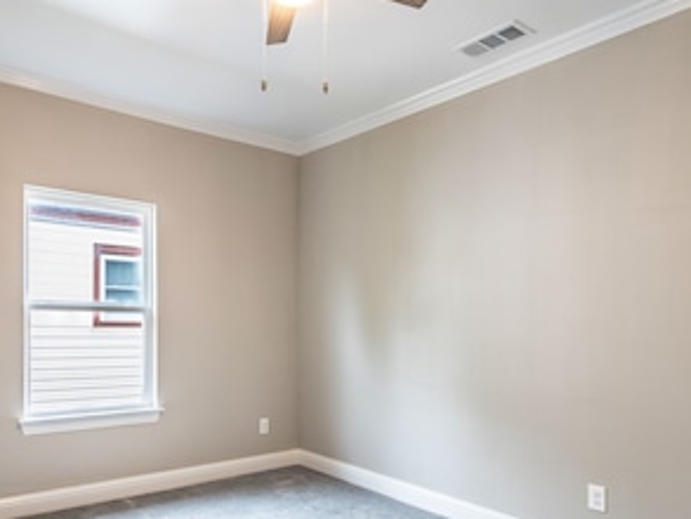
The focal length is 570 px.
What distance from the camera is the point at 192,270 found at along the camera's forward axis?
413cm

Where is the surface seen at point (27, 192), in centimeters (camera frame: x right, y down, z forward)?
(-198, -40, 335)

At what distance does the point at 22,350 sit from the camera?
10.6ft

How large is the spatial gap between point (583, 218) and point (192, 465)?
300cm

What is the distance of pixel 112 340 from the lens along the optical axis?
3718mm

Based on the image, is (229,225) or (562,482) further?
(229,225)

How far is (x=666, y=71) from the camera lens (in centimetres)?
288

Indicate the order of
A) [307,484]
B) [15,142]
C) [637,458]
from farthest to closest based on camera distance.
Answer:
[307,484]
[15,142]
[637,458]

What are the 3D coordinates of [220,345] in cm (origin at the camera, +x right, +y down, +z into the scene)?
(-98, 68, 422)

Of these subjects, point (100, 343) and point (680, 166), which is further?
point (100, 343)

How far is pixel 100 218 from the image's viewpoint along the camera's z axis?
3746 mm

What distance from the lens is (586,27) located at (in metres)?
3.11

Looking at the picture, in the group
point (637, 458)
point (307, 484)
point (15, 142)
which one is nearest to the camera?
point (637, 458)

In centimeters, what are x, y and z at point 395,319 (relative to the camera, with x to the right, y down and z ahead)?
(31, 44, 396)

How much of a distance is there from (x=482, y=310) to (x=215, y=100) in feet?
7.23

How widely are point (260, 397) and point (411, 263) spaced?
162 centimetres

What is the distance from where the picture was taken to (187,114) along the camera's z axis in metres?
4.11

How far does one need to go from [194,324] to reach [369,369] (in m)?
1.32

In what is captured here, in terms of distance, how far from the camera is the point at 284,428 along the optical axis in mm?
4533

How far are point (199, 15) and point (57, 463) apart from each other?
8.96 feet

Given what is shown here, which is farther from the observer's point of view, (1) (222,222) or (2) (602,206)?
(1) (222,222)

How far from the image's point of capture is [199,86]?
143 inches

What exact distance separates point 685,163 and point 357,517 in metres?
2.52
